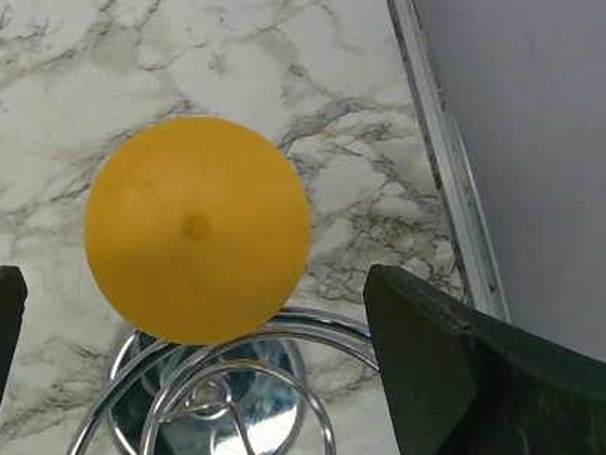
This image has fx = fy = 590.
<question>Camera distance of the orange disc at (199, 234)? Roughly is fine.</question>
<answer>19 cm</answer>
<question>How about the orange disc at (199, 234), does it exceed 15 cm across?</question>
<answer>no</answer>
